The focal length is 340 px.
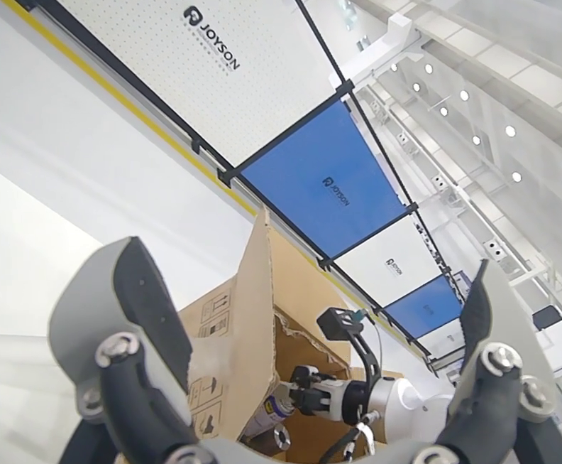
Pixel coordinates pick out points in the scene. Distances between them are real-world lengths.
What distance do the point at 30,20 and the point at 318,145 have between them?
1.802 meters

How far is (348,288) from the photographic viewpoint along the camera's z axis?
12.263 feet

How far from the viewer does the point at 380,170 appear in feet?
9.280

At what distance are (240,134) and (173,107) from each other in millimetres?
463

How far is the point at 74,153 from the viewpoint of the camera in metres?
1.500

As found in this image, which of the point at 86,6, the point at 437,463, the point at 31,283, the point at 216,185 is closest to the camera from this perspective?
the point at 437,463

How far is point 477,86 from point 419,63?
1.524 metres

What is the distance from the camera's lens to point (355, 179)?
2852mm

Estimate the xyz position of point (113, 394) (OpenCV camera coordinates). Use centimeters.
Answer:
(-3.6, 3.5, 7.3)

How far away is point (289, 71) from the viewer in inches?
86.50

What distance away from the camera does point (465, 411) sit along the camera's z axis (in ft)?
0.226

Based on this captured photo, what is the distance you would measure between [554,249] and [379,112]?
432.4cm

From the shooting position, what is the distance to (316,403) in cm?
41.5

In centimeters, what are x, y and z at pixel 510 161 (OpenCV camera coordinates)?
(462.7, -143.5, 643.5)

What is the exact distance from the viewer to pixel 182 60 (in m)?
2.067

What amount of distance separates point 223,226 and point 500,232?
6.157 meters

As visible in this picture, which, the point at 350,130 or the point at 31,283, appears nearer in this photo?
the point at 31,283

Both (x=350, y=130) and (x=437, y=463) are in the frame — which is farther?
(x=350, y=130)

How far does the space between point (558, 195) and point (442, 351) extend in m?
3.763

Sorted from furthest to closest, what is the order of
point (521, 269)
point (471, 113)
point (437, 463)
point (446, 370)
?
1. point (471, 113)
2. point (521, 269)
3. point (446, 370)
4. point (437, 463)

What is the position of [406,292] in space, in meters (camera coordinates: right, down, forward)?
(1.563, 0.748, 4.058)

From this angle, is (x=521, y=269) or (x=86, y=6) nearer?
(x=86, y=6)

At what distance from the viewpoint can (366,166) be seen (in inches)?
109.37
